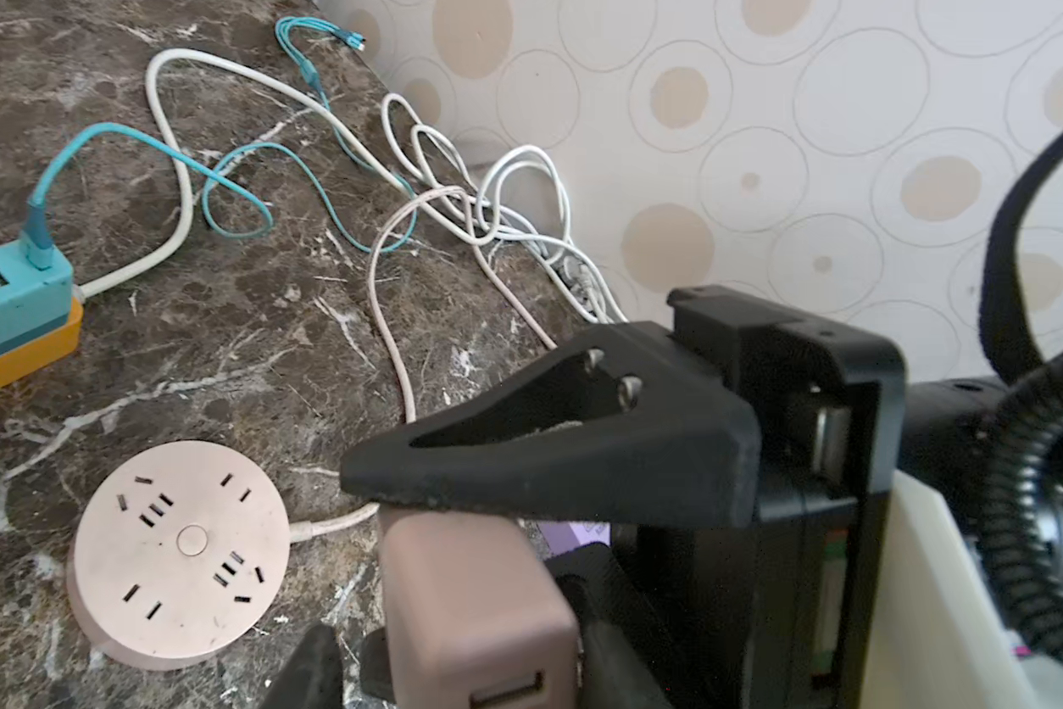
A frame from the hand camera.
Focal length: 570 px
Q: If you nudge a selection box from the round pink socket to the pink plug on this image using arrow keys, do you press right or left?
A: right
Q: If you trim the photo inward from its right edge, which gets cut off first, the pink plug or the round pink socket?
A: the pink plug
